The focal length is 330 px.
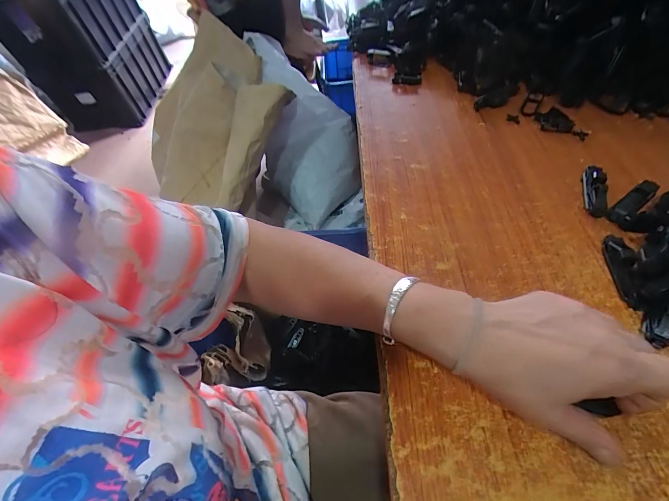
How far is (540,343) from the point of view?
0.692 ft

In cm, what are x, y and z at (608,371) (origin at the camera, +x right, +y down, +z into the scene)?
(16.1, 7.1, 19.5)

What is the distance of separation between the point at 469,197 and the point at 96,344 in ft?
1.257

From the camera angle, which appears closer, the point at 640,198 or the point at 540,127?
the point at 640,198

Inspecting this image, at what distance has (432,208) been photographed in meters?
0.391

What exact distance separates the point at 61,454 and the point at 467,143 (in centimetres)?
50.3

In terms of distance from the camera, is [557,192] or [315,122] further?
[315,122]

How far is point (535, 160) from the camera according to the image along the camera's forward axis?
444 mm

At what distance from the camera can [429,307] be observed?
23.5 centimetres

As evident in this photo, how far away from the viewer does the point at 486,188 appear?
1.346 ft

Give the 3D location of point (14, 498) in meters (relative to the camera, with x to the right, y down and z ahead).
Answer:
(-0.134, 0.104, 0.140)

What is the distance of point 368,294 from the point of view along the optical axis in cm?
25.4

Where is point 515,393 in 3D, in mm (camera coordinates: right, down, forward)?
(114, 90, 210)

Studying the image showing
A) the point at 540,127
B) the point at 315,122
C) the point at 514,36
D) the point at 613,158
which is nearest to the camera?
the point at 613,158

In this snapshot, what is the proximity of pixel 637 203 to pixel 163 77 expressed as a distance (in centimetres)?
262.1

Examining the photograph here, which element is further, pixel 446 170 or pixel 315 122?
pixel 315 122

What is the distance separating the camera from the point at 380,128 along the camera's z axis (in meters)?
0.494

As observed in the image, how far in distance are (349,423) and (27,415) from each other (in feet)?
1.010

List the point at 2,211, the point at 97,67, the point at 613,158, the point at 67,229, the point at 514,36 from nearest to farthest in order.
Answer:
the point at 2,211
the point at 67,229
the point at 613,158
the point at 514,36
the point at 97,67

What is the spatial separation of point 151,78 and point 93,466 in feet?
8.294

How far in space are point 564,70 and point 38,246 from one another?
665 mm

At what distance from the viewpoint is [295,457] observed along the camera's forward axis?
1.188ft

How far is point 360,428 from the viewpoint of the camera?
14.90 inches
